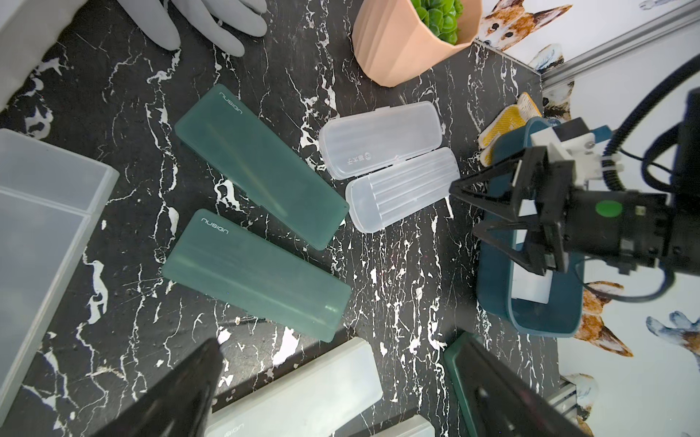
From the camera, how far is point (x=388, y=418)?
~352 mm
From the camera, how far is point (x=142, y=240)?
~238 mm
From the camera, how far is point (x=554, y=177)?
~210 mm
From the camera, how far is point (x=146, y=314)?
~236 mm
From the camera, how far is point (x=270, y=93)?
~303 mm
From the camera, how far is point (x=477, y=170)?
~474 mm
